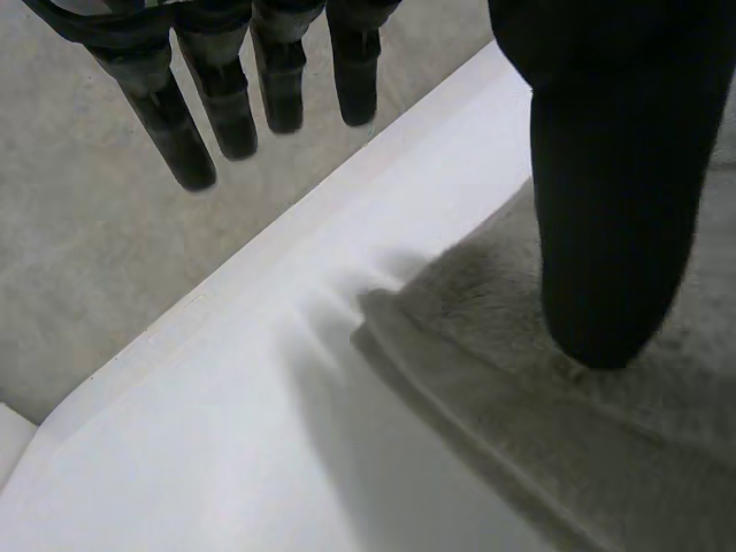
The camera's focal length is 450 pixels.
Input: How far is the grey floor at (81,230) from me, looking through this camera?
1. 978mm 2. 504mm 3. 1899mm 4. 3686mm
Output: 2
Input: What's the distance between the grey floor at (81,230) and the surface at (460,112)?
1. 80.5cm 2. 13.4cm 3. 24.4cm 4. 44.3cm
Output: 4
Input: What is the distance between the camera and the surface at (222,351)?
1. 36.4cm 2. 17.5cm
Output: 1
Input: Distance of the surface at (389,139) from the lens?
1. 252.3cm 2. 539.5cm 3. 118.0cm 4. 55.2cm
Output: 4
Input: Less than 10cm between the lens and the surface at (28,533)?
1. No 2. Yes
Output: 1
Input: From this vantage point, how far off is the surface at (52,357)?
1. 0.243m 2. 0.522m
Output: 2
